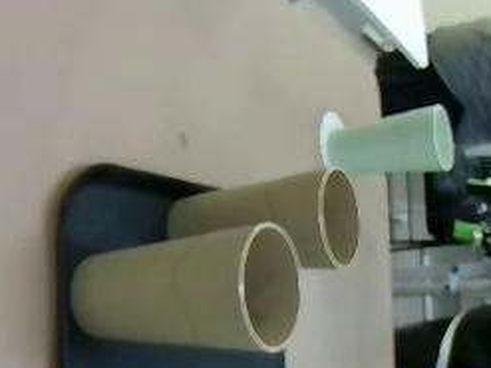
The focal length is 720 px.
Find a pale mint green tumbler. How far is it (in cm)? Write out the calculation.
Pixel: (414, 142)
Edge pixels: (386, 119), (389, 172)
Span in pixels = sqrt((389 - 386)^2 + (172 - 119)^2) = 53 px
Real span ≈ 7.1 cm
Distance = focal length * real span / span in pixels = 720 * 7.1 / 53 = 96.5 cm
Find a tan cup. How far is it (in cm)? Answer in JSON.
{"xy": [219, 291], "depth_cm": 45.5}
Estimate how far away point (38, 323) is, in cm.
50.5
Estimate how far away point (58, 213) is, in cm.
52.5
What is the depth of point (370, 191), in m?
1.09
